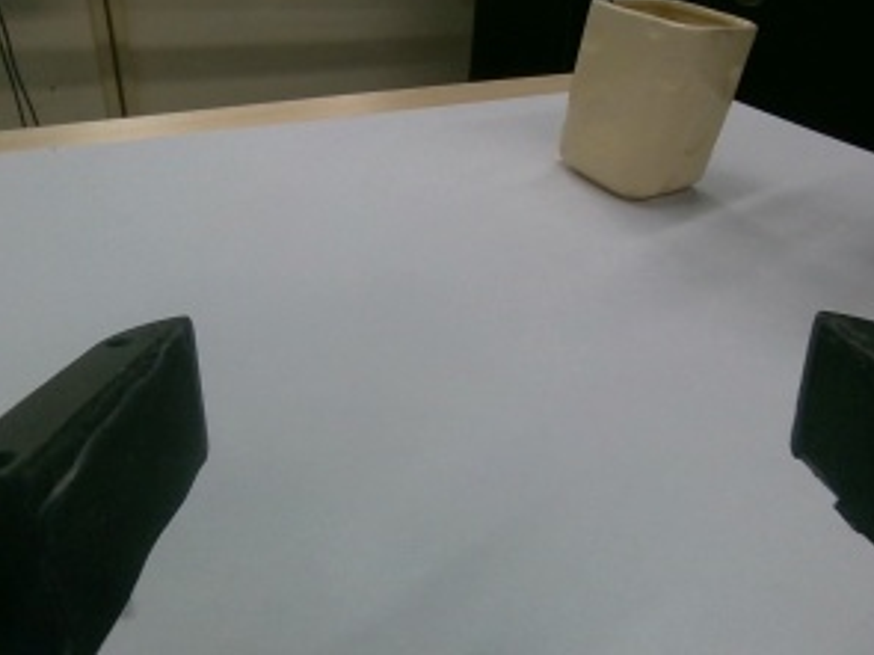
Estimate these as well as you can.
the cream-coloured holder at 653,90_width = 97 millimetres
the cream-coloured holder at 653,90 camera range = 371 millimetres
